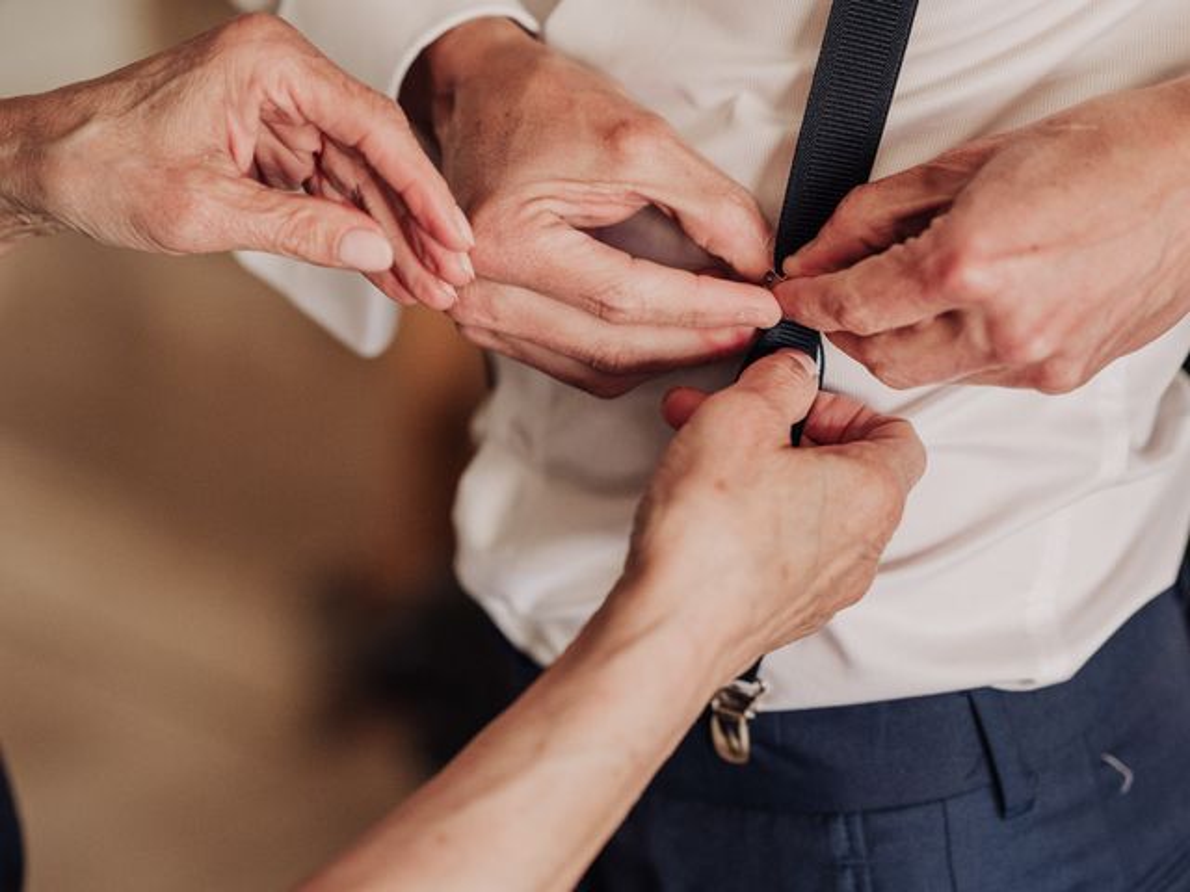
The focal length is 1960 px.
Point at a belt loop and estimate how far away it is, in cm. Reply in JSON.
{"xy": [1004, 753], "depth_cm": 77.6}
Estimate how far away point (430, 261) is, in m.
0.749
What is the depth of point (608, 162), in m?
0.722
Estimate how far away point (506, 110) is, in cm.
75.4
